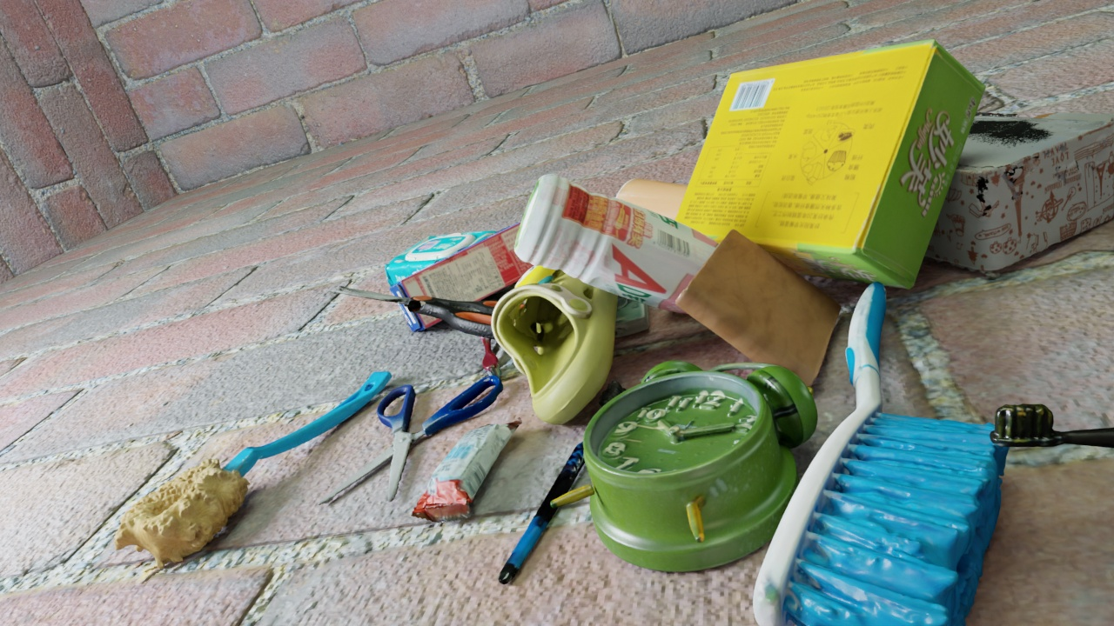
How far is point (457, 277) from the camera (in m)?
0.82
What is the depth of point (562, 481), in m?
0.50
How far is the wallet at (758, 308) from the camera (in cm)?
54.8
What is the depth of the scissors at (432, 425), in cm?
62.4
